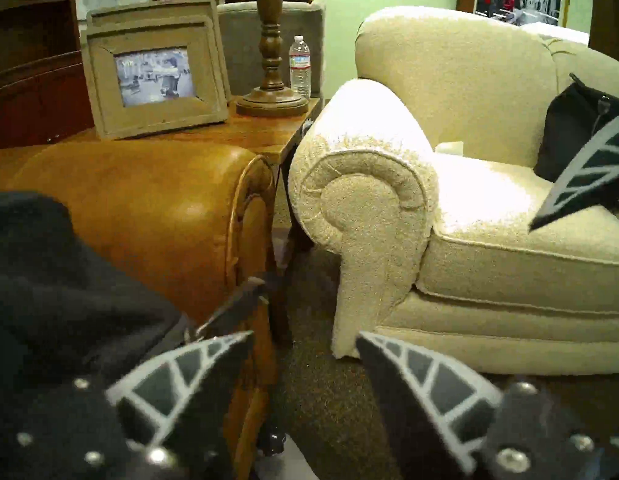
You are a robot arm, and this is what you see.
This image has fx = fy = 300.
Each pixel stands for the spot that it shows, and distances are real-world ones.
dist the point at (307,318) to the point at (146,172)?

Around 76.6 cm, point to point.

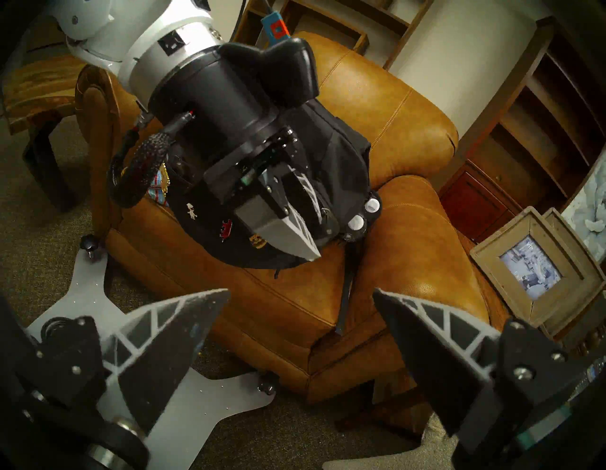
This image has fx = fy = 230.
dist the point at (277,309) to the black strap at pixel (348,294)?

Around 15.4 cm, point to point.

